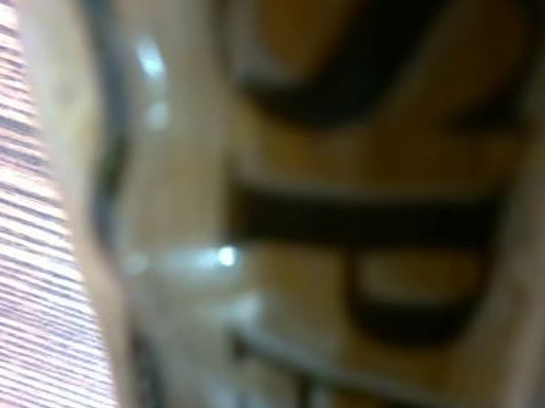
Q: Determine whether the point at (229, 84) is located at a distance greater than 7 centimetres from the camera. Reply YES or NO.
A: YES
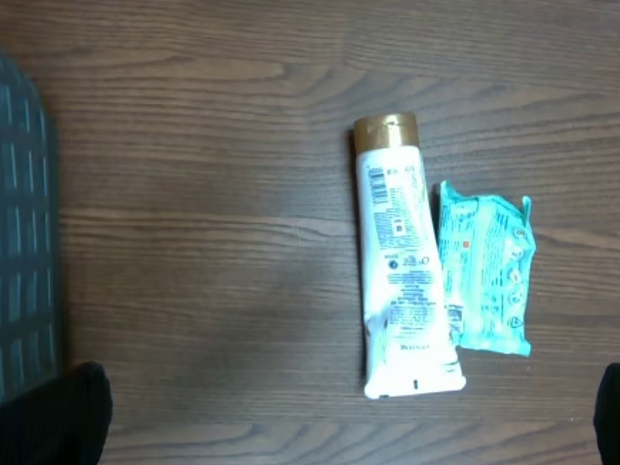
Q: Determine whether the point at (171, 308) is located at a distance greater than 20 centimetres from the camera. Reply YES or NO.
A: YES
